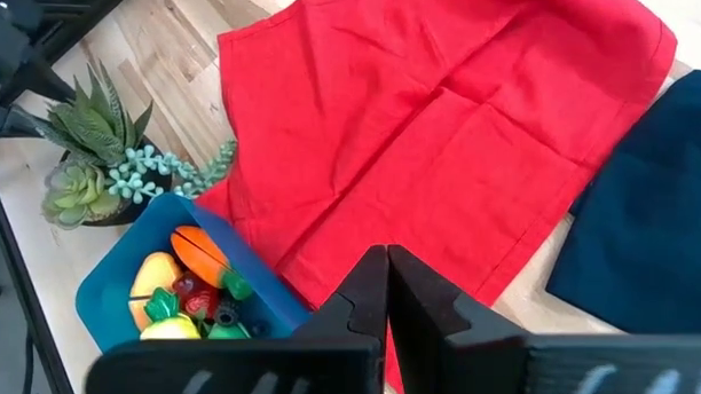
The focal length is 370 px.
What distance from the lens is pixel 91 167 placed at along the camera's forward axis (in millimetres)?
319

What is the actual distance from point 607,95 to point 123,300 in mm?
440

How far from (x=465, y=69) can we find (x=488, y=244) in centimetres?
15.2

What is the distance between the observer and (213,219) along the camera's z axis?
32.1cm

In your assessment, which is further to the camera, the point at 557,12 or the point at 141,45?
the point at 141,45

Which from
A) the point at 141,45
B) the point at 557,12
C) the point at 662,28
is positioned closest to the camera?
the point at 662,28

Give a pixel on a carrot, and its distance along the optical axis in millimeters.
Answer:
(201,253), 314 millimeters

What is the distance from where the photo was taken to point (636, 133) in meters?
0.273

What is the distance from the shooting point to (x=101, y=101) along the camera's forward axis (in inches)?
12.02

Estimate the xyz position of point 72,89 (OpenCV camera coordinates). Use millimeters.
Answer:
(-318, -123, 425)

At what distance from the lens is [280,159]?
354 mm

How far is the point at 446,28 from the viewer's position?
0.338 metres

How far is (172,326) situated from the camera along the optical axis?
28.7 cm

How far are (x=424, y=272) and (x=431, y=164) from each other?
0.238 meters

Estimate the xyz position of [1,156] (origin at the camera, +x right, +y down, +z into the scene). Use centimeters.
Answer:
(-44.1, -5.1, 47.1)

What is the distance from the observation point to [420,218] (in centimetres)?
30.8

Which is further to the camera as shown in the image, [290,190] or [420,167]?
[290,190]

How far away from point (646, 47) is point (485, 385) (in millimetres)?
336
